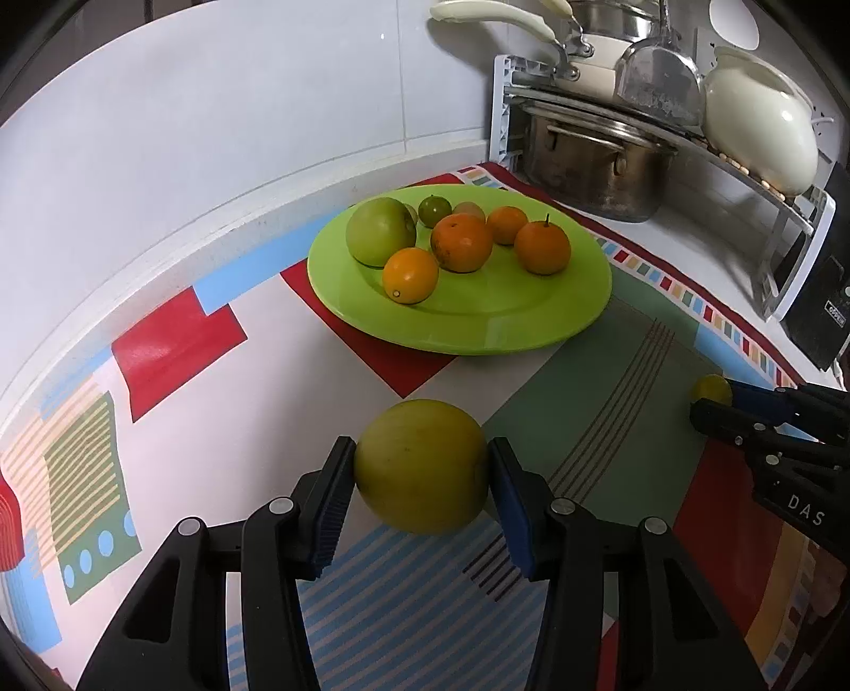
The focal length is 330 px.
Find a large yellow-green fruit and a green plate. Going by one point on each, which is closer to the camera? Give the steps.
Large yellow-green fruit: at (420, 465), depth ≈ 9.3 cm
Green plate: at (532, 319), depth ≈ 17.9 cm
Depths: 9.3 < 17.9
Closer: large yellow-green fruit
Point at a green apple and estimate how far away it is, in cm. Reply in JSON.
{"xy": [380, 230], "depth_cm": 19.5}
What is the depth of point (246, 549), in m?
0.06
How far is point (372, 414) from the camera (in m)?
0.16
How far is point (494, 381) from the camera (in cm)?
16.7
